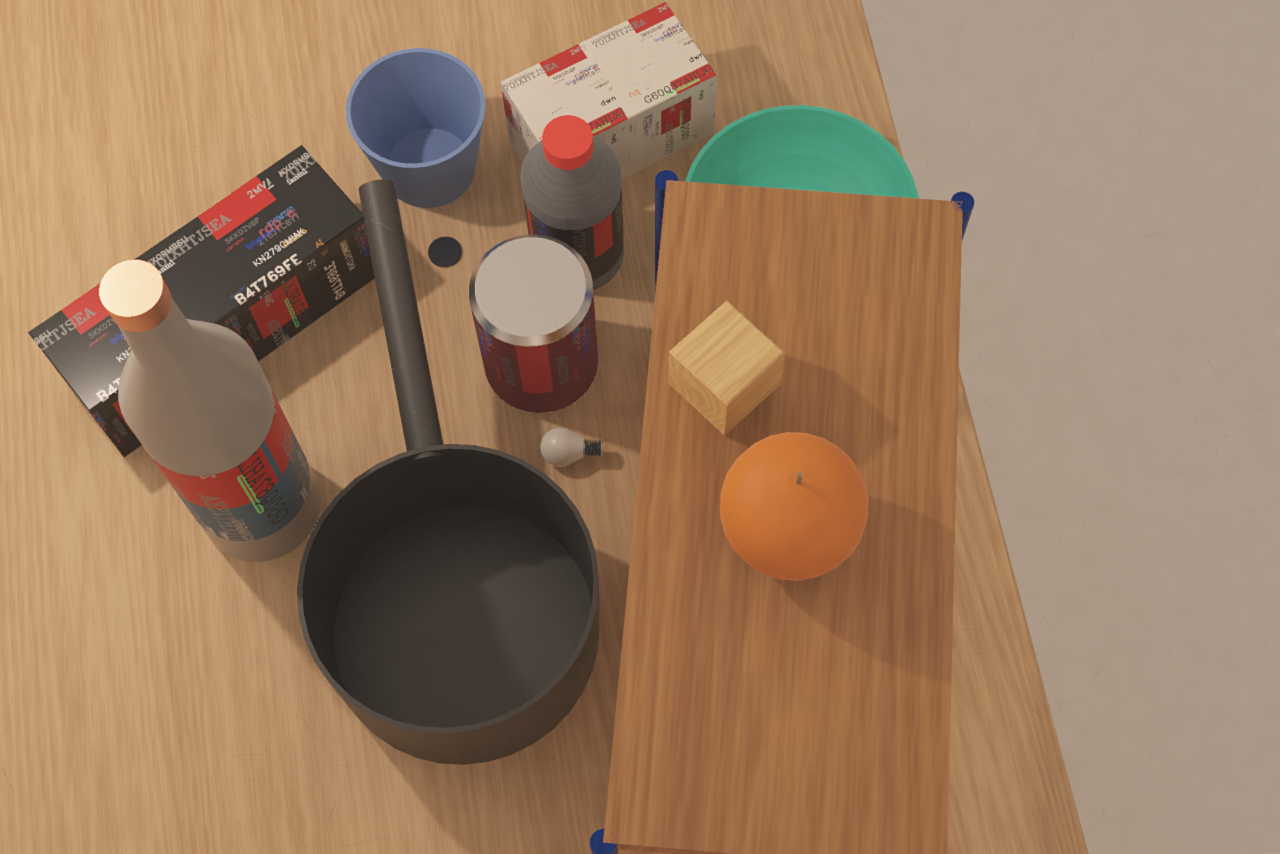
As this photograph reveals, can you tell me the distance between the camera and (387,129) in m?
1.211

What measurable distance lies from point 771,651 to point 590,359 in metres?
0.310

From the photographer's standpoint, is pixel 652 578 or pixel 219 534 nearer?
pixel 652 578

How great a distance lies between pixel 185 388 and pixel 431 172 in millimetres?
290

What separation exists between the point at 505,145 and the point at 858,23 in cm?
26.4

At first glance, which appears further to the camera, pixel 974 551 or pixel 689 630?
pixel 974 551

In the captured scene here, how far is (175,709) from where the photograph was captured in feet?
3.552

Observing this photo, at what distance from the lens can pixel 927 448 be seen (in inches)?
35.77

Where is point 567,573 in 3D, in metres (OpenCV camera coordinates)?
(-0.045, 0.090, 1.109)

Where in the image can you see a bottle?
(576, 195)

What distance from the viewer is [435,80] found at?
1.191 meters

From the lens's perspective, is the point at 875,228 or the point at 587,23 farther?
the point at 587,23

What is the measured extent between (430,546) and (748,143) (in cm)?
34.1

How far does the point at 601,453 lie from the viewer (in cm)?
112.6

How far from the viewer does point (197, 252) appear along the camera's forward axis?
1.114m

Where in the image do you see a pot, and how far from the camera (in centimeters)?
[446,569], 111.0 centimeters

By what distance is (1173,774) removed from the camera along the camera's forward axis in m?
1.710

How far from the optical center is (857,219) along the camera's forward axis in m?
0.959

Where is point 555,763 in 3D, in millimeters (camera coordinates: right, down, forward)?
(-50, 200, 1068)
